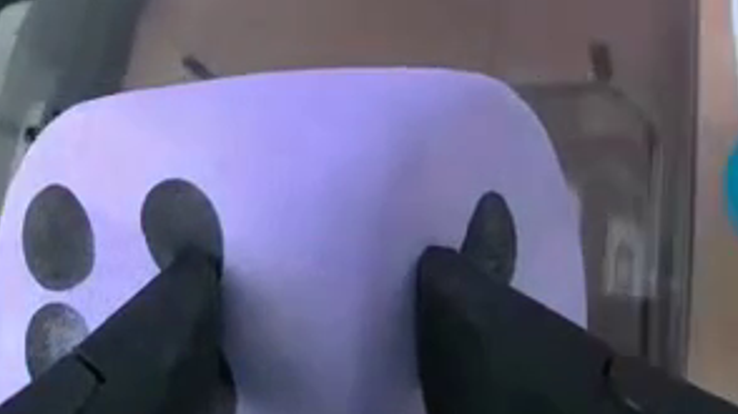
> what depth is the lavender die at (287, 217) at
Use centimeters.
9.6 centimeters.
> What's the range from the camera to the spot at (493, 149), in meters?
0.124 meters.
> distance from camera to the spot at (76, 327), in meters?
0.120 meters.
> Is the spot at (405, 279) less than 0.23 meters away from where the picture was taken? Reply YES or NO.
YES.
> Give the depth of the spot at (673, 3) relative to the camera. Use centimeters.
19.1 centimeters.
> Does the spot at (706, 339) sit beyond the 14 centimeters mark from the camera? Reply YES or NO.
YES.
